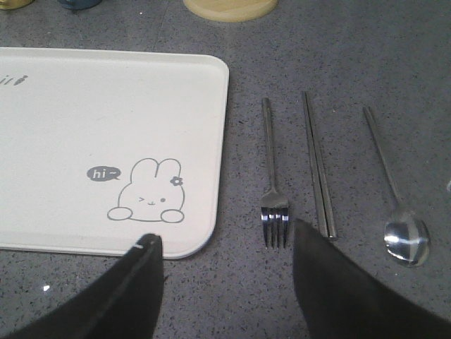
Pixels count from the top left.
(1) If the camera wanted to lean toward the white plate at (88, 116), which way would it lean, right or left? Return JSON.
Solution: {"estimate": "left"}
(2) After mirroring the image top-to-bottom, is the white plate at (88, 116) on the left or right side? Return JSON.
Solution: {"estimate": "left"}
